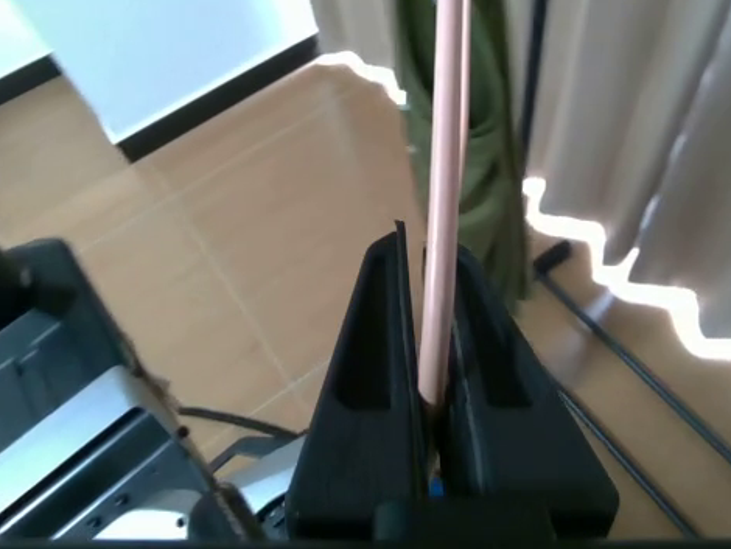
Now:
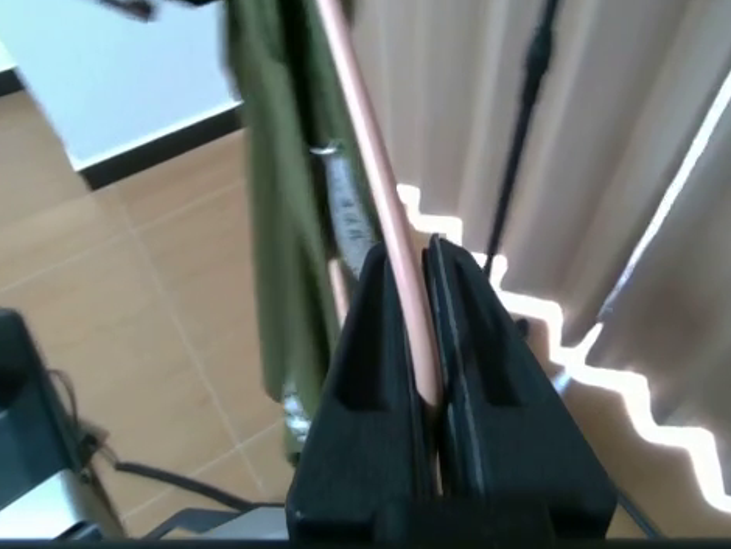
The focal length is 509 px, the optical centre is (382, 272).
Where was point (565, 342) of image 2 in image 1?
[607, 261]
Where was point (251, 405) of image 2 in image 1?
[300, 345]
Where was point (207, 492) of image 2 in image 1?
[264, 428]
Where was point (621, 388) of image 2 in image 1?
[667, 304]
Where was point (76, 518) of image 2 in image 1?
[131, 404]
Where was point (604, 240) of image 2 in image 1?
[639, 139]
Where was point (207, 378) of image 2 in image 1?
[255, 326]
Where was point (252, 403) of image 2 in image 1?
[302, 344]
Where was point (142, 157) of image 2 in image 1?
[173, 125]
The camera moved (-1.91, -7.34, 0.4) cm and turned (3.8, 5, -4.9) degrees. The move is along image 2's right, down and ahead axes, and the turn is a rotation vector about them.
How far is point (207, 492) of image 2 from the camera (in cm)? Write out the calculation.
In image 1: (264, 428)
Lens distortion: small
With the camera's turn undone = (264, 428) rotated by (-3.8, -5, 4.9) degrees = (198, 457)
Shift in y = 457 - 492 = -35 px
Pixels from centre = 457 - 272 = 185 px
Depth = (focal length · move down - pixels from centre · move ahead) / shift = (509 · (-7.34) - 185 · 0.4) / (-35) = (-3736.06 - 74) / (-35) = -3810.06 / (-35) = 108.9 cm
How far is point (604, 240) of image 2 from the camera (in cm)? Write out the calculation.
In image 1: (639, 139)
Lens distortion: small
With the camera's turn undone = (639, 139) rotated by (-3.8, -5, 4.9) degrees = (591, 198)
Shift in y = 198 - 240 = -42 px
Pixels from centre = 198 - 272 = -74 px
Depth = (focal length · move down - pixels from centre · move ahead) / shift = (509 · (-7.34) - (-74) · 0.4) / (-42) = (-3736.06 - (-29.6)) / (-42) = -3706.46 / (-42) = 88.2 cm
